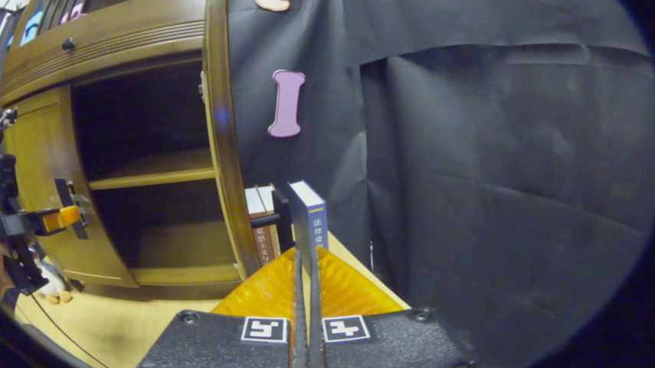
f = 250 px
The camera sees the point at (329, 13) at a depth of 96.5 cm.
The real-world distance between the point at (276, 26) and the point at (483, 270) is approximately 135.0 cm.
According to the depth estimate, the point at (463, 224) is 67.2 cm from the camera.
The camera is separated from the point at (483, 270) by 61.1 cm.
